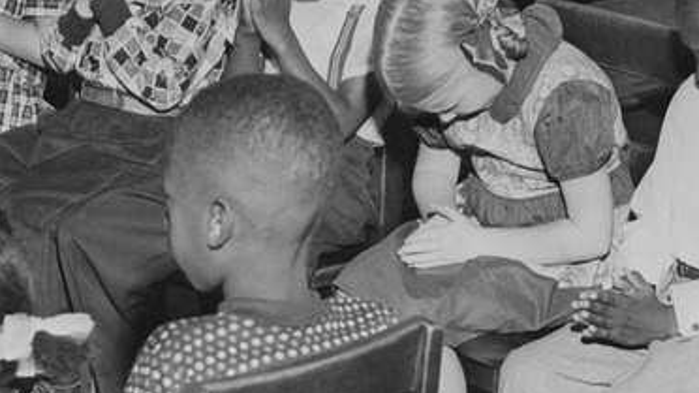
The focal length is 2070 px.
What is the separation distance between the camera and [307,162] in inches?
87.2

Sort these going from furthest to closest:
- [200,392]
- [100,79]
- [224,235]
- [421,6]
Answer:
[100,79] > [421,6] > [224,235] > [200,392]

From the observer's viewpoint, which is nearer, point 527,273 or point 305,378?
point 305,378

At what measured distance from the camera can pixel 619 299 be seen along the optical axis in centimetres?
267

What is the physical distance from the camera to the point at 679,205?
2.78 meters

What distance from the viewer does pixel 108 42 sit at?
10.5 ft

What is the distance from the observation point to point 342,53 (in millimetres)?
3175

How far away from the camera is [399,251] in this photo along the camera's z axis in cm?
292

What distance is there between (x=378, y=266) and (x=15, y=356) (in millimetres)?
961

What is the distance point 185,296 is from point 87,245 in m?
0.86

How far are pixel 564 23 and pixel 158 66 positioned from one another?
0.63 m

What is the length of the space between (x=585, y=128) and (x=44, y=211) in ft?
2.96

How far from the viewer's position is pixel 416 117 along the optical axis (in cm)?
296

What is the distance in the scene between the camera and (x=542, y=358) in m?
2.74

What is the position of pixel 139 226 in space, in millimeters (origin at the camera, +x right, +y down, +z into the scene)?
(-318, 46, 3136)

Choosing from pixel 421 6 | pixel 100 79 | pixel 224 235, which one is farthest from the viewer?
pixel 100 79

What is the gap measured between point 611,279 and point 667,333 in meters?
0.12

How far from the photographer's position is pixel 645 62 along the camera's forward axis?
119 inches

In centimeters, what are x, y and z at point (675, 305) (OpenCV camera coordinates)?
(42, 14, 270)

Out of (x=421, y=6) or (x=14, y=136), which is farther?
(x=14, y=136)

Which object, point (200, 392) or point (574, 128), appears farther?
point (574, 128)

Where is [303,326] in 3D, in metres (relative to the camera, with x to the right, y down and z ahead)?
(-0.05, 0.14, 2.20)

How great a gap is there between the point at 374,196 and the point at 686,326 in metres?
0.78
